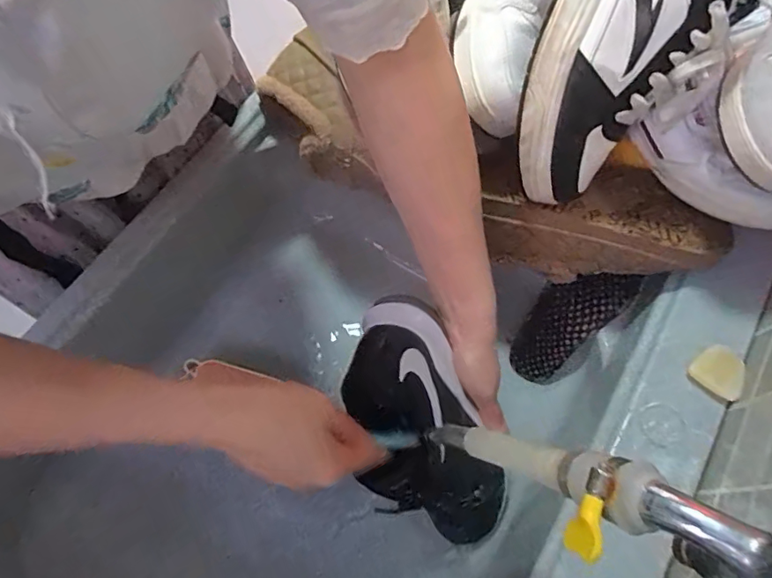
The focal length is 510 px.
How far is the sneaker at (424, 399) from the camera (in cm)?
46.6
